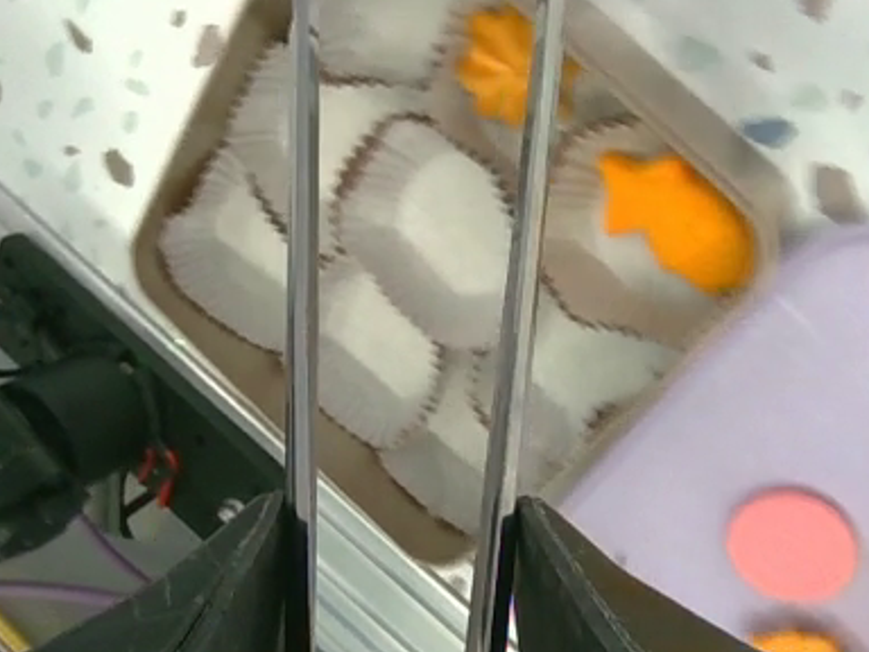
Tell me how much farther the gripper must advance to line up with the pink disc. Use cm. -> 9.1cm.
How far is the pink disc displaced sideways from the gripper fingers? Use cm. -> Right: 14.3cm.
